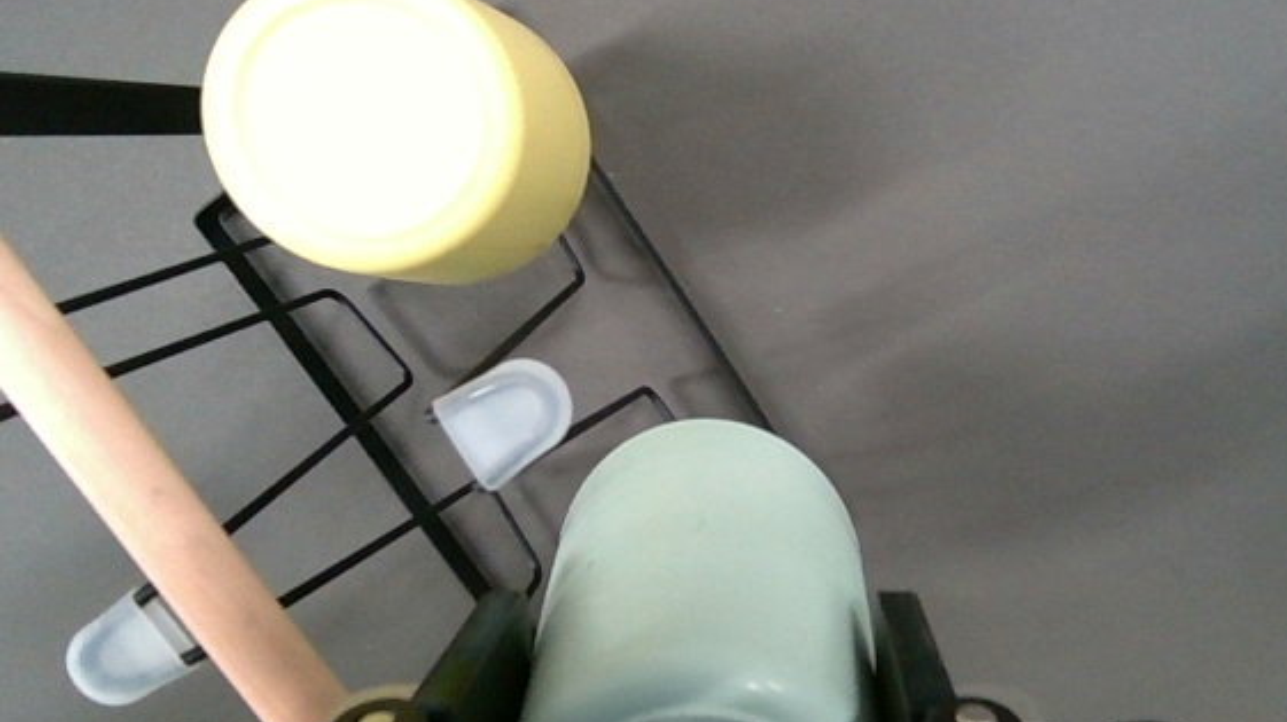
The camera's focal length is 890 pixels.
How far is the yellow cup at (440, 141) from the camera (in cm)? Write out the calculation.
True span ≈ 7.7 cm
Edges: (207, 64), (582, 189)
Span in the image = √((582 - 207)² + (189 - 64)²) = 395 px
Distance = focal length × true span / span in the image = 890 × 7.7 / 395 = 17.3 cm
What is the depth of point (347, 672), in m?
0.356
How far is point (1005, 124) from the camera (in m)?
0.304
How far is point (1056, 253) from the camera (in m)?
0.312
